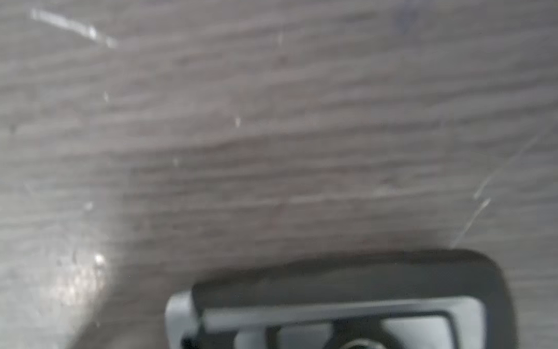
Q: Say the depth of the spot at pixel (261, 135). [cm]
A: 8.2 cm
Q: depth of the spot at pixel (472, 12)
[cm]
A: 8.1 cm
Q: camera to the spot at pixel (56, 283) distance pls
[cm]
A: 8.5 cm
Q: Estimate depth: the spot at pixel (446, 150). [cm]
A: 8.5 cm
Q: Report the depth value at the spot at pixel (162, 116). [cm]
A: 8.0 cm
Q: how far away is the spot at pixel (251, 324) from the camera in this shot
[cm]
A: 7.4 cm
